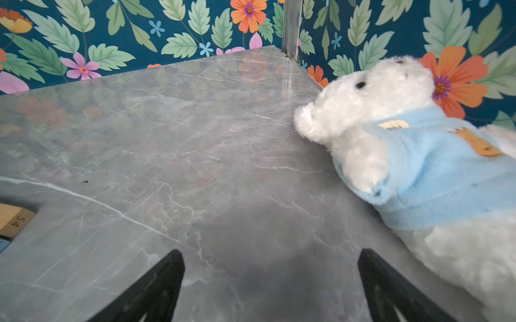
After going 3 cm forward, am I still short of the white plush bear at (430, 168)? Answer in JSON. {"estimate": true}
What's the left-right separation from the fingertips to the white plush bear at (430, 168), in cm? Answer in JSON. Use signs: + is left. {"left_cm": -10.9}
